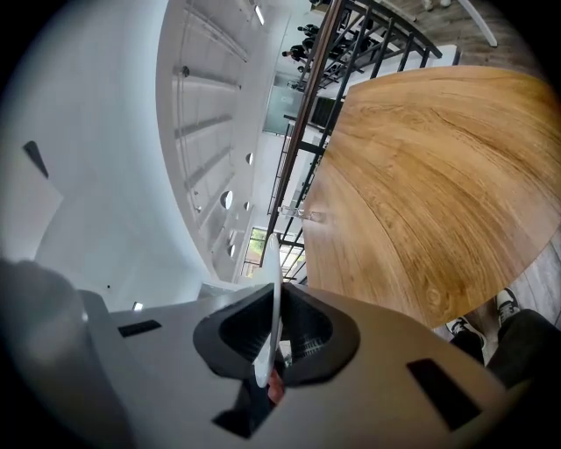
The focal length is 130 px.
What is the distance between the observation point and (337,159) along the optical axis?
2.054 feet

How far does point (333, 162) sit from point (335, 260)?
51.8cm

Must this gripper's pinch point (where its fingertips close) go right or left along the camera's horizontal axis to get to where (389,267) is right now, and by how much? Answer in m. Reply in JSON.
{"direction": "right", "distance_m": 0.266}

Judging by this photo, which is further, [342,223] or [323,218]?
[323,218]

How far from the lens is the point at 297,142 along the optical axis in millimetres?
882

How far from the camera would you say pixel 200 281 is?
283.9 centimetres

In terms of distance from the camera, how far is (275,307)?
3.72 inches

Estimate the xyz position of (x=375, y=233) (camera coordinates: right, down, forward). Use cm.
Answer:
(26.4, 4.0, 32.2)

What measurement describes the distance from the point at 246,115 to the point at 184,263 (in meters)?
5.401

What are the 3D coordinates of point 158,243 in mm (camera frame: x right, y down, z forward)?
(-2424, 476, 2039)

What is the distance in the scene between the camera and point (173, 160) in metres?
1.077

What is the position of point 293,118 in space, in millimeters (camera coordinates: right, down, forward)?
(509, -4164, 4701)

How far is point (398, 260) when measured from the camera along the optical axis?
234mm

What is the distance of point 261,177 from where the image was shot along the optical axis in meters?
6.228

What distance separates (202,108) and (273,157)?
3594 millimetres

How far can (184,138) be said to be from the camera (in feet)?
7.879

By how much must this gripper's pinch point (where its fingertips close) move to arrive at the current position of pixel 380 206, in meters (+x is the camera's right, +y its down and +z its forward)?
(0.288, -0.089, 0.213)

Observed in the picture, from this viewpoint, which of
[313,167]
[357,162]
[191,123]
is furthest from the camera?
[191,123]

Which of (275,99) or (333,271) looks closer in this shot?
(333,271)

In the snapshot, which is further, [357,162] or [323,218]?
[323,218]

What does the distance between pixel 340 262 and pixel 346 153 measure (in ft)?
1.600

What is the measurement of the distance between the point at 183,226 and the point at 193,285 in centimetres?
201.1

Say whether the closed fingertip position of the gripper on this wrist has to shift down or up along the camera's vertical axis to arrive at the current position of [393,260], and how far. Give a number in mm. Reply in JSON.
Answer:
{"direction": "down", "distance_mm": 44}

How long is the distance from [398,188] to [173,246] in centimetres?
304.7

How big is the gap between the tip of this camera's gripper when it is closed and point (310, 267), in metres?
0.651

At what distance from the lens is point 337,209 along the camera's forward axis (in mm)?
559

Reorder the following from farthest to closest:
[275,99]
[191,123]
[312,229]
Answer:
[275,99] → [191,123] → [312,229]
